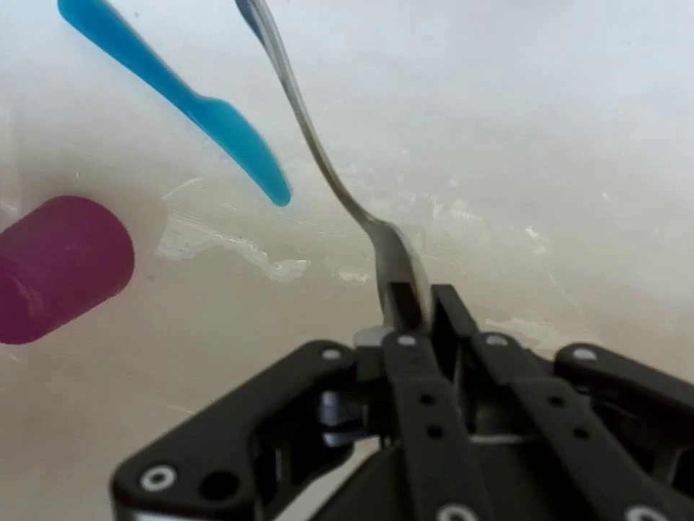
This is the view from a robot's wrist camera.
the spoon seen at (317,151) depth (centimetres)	32.5
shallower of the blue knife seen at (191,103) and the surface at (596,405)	surface at (596,405)
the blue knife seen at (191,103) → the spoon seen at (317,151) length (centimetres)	8.1
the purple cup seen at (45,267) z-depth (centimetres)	28.7
